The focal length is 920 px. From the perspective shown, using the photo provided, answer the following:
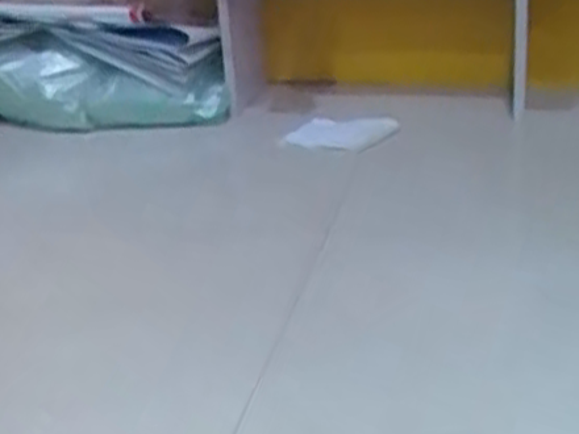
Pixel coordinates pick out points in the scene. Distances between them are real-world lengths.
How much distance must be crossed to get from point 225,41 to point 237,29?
3.12 inches

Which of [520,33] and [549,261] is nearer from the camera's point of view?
[549,261]

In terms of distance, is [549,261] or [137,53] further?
[137,53]

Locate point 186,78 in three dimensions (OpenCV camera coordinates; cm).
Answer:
(-17.7, -23.9, 158.2)

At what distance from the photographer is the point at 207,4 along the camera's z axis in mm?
1603

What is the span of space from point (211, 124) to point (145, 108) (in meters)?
0.119

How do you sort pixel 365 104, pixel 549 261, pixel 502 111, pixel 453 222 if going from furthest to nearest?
pixel 502 111 > pixel 365 104 > pixel 453 222 > pixel 549 261

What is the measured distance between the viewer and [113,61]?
1586 millimetres

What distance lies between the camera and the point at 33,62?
5.152 ft

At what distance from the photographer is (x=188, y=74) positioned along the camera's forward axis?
1.582m

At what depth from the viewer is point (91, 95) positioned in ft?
5.209

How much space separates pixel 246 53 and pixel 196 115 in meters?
0.173

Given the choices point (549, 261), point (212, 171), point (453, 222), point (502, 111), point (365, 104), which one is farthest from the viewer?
point (502, 111)

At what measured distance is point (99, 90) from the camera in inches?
62.57

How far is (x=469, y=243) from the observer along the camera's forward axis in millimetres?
1138

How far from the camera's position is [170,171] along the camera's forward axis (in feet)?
5.116

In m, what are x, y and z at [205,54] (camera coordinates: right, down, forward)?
(-0.144, -0.282, 1.592)

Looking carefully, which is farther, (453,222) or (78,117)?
(78,117)

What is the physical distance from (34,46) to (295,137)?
1.534ft

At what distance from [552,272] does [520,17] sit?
861mm

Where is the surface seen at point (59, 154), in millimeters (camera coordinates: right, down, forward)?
(-402, -110, 1633)

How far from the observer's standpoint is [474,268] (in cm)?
112.1

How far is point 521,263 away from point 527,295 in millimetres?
38
